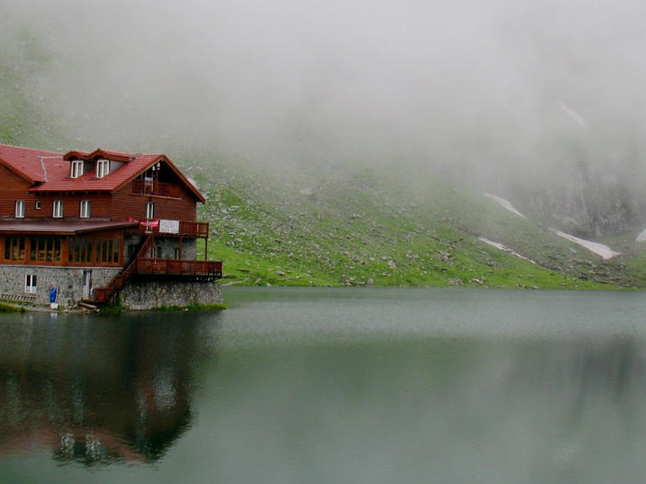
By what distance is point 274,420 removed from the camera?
30916mm

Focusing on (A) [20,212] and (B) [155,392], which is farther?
(A) [20,212]

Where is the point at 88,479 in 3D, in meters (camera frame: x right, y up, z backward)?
(-6.38, -6.48, -23.28)

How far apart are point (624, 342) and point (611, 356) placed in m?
9.44

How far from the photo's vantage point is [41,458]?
2488 cm

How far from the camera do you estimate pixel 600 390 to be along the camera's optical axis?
129 feet

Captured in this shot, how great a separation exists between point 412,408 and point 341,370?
28.6ft

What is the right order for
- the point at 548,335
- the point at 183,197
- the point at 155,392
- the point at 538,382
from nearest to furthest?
the point at 155,392
the point at 538,382
the point at 548,335
the point at 183,197

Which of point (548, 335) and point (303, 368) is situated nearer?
point (303, 368)

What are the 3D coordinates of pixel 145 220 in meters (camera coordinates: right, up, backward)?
(-15.89, 2.01, -74.12)

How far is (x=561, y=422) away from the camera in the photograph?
3236 centimetres

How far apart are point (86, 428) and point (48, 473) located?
4.89m

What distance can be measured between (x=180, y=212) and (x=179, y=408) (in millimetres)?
49455

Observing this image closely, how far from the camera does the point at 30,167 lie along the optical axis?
77.1m

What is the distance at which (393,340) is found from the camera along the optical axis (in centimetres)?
5626

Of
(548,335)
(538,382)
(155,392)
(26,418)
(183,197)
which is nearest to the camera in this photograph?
(26,418)

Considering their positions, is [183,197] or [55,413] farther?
[183,197]

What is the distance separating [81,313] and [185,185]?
19655mm

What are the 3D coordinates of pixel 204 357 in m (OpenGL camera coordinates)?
(-6.32, -6.18, -44.57)

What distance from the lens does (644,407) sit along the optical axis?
3572 centimetres

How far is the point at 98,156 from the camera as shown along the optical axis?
7366 cm

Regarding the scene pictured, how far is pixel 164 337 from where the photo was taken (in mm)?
52564

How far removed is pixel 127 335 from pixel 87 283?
51.3 feet
